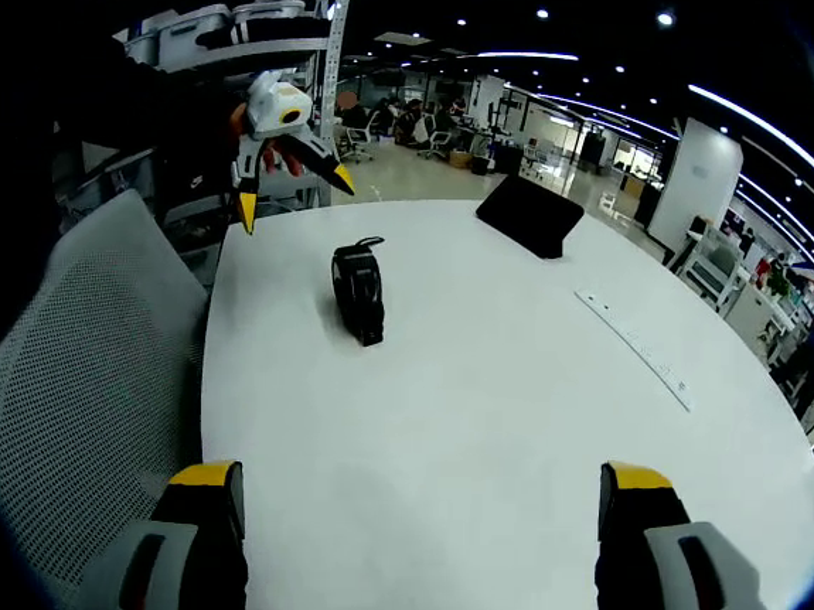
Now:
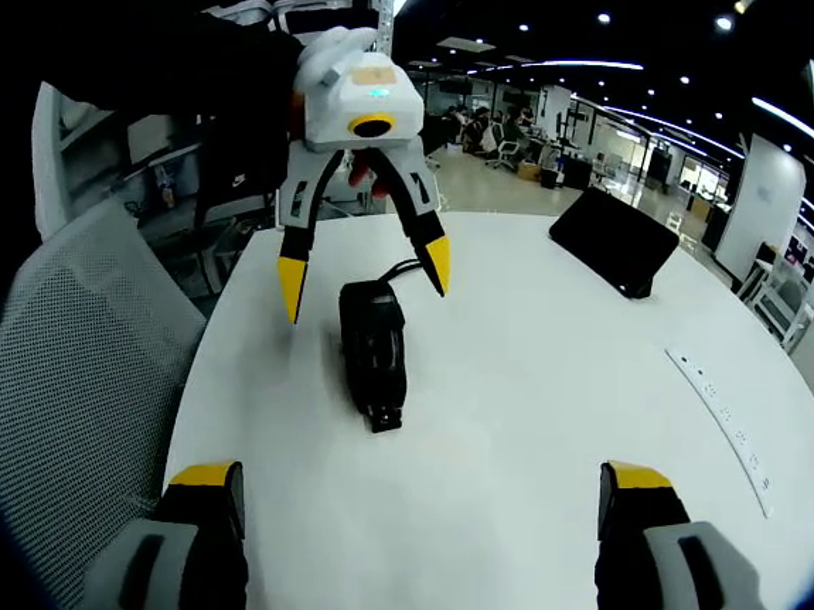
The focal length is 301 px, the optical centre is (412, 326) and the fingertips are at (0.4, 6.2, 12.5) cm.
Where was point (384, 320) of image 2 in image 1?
[367, 268]
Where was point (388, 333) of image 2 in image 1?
[372, 273]
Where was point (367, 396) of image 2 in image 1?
[358, 322]
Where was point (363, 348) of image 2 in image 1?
[356, 286]
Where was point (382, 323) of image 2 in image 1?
[367, 269]
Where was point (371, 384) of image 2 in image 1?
[361, 311]
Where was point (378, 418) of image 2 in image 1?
[367, 334]
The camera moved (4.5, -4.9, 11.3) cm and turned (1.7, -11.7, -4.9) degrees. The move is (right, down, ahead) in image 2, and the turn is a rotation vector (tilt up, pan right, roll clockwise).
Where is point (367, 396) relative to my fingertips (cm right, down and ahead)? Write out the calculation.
In image 1: (358, 322)
Lens distortion: small
Without the rotation = (358, 322) rotated by (-1.7, 11.7, 4.9) degrees = (420, 329)
Disparity in y = 329 - 396 = -67 px
Pixels from centre = 329 - 326 = 3 px
Depth = (focal length × move down - pixels from centre × move ahead) / disparity = (301 × (-4.9) - 3 × 11.3) / (-67) = (-1474.9 - 33.9) / (-67) = -1508.8 / (-67) = 22.5 cm
Right of the camera ≈ -3.4 cm
Down from the camera ≈ 5.4 cm
Offset = (right, down, depth) - fingertips = (-3.4, 5.4, 22.5) - (0.4, 6.2, 12.5) = (-3.8, -0.8, 10.0) cm
Would the fingertips close on that exact spot? no
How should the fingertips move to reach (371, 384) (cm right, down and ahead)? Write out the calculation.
In image 1: (361, 311)
Lens distortion: small
Without the rotation = (361, 311) rotated by (-1.7, 11.7, 4.9) degrees = (424, 318)
Disparity in y = 318 - 384 = -66 px
Pixels from centre = 318 - 326 = -8 px
Depth = (focal length × move down - pixels from centre × move ahead) / disparity = (301 × (-4.9) - (-8) × 11.3) / (-66) = (-1474.9 - (-90.4)) / (-66) = -1384.5 / (-66) = 21.0 cm
Right of the camera = (x - centre x) × depth / focal length = (371 - 412) × 21.0 / 301 = -2.9 cm
Down from the camera = (y - centre y) × depth / focal length = (384 - 326) × 21.0 / 301 = 4.0 cm
Offset = (right, down, depth) - fingertips = (-2.9, 4.0, 21.0) - (0.4, 6.2, 12.5) = (-3.3, -2.2, 8.5) cm
Would the fingertips close on that exact spot? no
